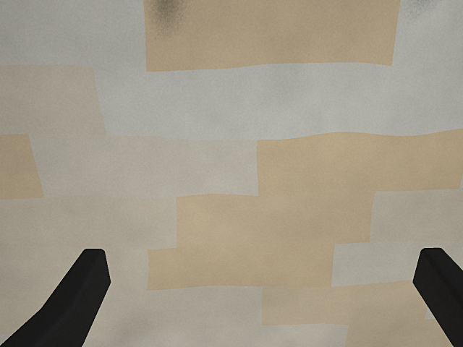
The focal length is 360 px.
(1) Does the ray from the fingers go within 5 cm of the point at [22, 161]?
Solution: no
(2) does the point at [458, 263] fall within 10 cm of gripper tips
Solution: no
(3) What is the forward (approach-axis) distance from the jaw tips to the point at [22, 161]?
Solution: The point at [22, 161] is 7.0 cm ahead.
(4) how far do the fingers have to go forward to get to the point at [434, 201]
Solution: 8.3 cm.
(5) Sideways distance, fingertips to the point at [434, 201]?
Solution: 9.9 cm to the right.
